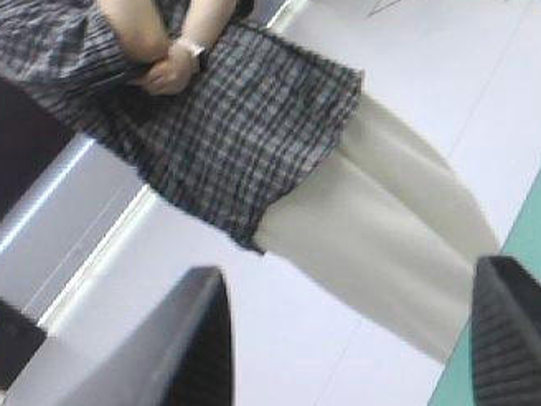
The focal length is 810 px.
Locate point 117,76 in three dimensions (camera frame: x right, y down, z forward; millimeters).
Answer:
(-193, -161, 1045)

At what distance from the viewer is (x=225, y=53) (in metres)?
1.133

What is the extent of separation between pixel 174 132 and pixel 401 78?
7.217 feet

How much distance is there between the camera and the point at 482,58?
8.971ft

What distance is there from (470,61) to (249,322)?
3.939 ft

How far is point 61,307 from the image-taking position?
15.705 ft

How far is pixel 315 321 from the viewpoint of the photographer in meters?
2.590

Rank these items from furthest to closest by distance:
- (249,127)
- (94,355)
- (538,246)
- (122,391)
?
(94,355)
(249,127)
(538,246)
(122,391)

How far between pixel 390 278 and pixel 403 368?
904 mm

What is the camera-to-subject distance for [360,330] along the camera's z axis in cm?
234.8

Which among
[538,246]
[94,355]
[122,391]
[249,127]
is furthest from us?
[94,355]

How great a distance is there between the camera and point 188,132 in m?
1.122

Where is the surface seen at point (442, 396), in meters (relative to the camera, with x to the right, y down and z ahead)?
(0.137, 0.153, 0.662)

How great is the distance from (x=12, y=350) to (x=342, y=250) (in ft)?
12.342

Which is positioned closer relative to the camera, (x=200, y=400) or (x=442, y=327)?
(x=200, y=400)

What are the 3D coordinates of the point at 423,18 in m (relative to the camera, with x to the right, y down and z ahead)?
(0.664, -0.802, 3.463)

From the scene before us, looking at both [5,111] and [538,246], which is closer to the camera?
[538,246]

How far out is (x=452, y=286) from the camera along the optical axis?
126.7cm

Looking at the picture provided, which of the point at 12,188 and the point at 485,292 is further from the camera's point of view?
the point at 12,188

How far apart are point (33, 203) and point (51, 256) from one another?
1.035ft

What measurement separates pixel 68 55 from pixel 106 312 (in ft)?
11.305

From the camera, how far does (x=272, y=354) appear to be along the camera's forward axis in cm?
265.6

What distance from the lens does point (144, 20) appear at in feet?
3.420
